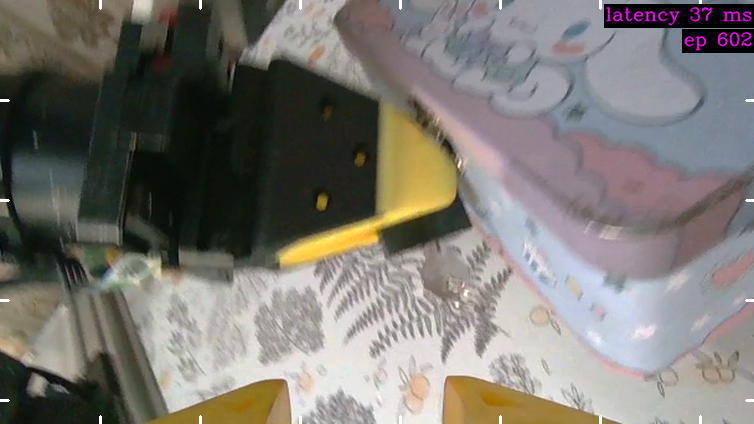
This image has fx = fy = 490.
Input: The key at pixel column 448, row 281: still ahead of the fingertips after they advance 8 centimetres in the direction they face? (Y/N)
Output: Y
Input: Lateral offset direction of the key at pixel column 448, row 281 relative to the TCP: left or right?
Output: right
